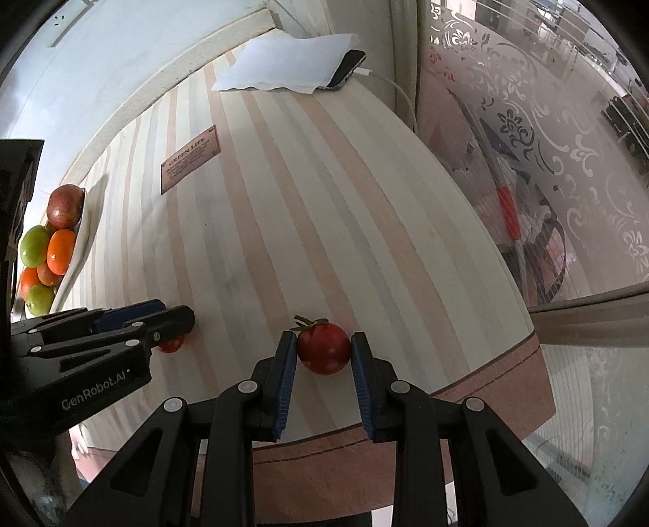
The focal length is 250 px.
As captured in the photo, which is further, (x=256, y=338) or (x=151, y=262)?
(x=151, y=262)

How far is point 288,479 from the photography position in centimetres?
12.0

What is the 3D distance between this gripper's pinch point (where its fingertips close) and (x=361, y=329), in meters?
0.021

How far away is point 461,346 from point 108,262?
327 millimetres

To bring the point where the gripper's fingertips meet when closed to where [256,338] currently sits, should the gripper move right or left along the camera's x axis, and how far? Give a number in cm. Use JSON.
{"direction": "left", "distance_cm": 4.1}

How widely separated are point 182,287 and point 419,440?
0.575ft

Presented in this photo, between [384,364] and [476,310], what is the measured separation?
0.066 metres

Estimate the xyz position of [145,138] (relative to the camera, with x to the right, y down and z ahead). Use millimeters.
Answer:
(-241, -186, 238)

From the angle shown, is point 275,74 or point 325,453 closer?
point 325,453

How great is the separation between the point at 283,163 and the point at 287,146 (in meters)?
0.017

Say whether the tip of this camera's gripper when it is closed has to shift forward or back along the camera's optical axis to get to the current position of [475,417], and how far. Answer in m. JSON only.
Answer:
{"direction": "back", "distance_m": 0.072}

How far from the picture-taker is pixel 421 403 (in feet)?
0.219

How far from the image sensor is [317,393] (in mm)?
129

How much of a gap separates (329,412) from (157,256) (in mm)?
179

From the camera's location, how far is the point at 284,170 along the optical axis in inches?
6.46

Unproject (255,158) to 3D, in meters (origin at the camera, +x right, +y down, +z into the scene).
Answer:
(-0.051, -0.090, 0.173)

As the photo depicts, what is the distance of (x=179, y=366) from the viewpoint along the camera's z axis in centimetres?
15.3

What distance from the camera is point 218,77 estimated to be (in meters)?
0.228

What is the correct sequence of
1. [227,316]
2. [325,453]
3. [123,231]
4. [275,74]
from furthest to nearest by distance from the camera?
[123,231], [275,74], [227,316], [325,453]

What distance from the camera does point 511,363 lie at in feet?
0.351

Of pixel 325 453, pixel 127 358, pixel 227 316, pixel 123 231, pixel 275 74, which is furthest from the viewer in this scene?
pixel 123 231

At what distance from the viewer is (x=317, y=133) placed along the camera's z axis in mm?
165

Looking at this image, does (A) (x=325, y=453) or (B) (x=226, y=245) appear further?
(B) (x=226, y=245)

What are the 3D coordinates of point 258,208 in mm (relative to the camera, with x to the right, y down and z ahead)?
(-44, -45, 162)

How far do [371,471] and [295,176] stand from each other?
0.636 ft

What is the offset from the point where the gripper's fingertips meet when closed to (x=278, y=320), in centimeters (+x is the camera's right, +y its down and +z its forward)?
(-2.7, -1.1, 1.4)

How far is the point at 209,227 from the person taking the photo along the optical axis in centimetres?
16.9
